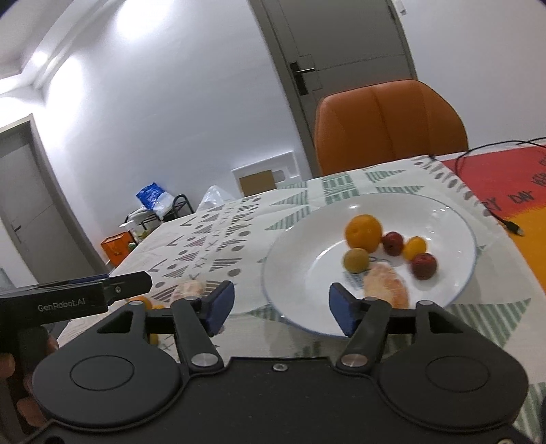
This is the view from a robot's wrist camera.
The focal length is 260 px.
Operator: Of the right or left border of the picture, which does the yellow-green fruit @ 357,258 sit away from?
1: right 2: left
Robot: 2: left
Operator: Nudging the small orange @ 364,230 so it sits further from the image's vertical centre line means moving it which way, left or right?
1: left 2: right
Robot: 2: right
